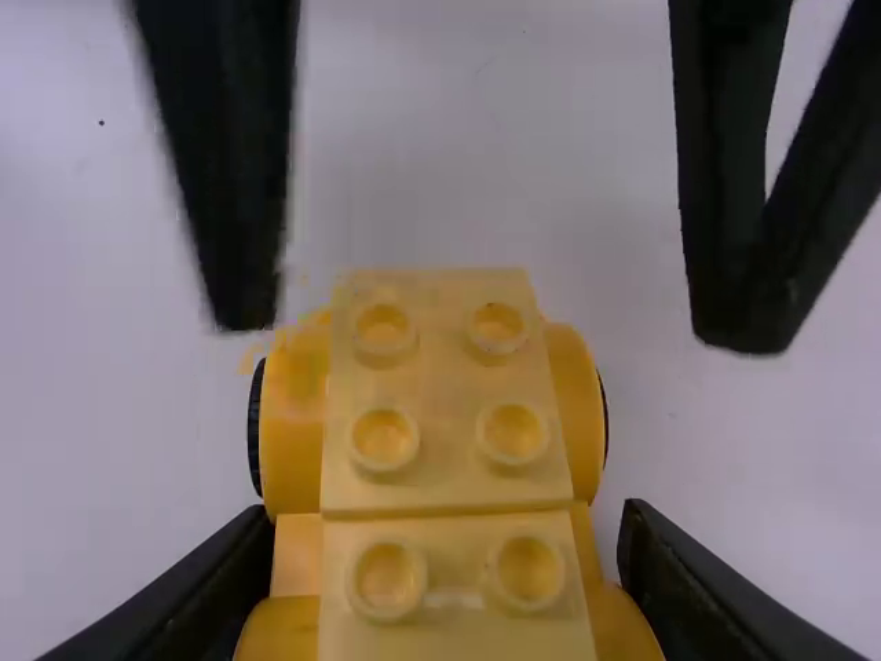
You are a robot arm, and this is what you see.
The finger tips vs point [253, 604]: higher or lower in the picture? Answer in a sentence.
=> The finger tips are higher in the picture.
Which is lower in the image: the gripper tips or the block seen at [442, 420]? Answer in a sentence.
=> In the image, the gripper tips appear lower than the block seen at [442, 420].
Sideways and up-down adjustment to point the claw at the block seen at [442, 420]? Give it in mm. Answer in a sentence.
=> The in-plane displacement between the gripper axis and the block seen at [442, 420] amounts to 1 millimeter left and 31 millimeters up.
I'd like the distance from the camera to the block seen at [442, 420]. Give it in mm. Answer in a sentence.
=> Relative to the camera, the block seen at [442, 420] sits at a depth of 72 millimeters.
